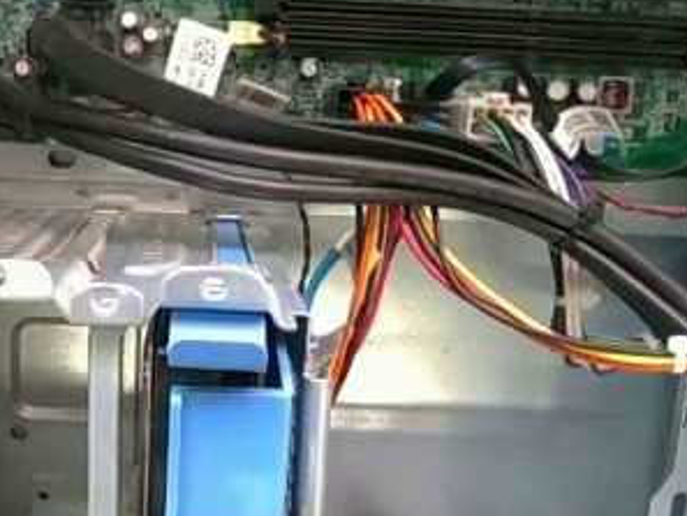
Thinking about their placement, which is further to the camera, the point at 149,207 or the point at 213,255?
the point at 149,207

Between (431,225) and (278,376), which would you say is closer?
(278,376)

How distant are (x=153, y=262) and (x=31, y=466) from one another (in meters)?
0.17

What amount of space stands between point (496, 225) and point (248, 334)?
0.607ft

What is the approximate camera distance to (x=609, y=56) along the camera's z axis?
29.5 cm

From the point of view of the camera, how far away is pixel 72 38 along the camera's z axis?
8.48 inches

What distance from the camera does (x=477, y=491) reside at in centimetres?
33.9

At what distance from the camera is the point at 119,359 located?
156mm

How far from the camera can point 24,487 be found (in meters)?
0.31

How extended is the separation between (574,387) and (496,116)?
114 mm

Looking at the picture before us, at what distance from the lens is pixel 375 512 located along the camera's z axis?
1.098ft

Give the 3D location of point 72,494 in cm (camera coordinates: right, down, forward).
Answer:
(-9.6, 8.4, 31.2)

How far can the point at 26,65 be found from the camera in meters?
0.26

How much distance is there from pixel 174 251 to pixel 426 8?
13.3 cm

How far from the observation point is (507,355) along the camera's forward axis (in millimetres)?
331

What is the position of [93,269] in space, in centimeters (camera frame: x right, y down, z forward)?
(-4.6, 0.2, 16.3)

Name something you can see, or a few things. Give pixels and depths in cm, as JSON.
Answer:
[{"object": "drive cage", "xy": [56, 269], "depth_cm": 15.4}, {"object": "disk", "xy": [230, 443], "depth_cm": 15.7}]

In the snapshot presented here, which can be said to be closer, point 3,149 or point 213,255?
point 213,255
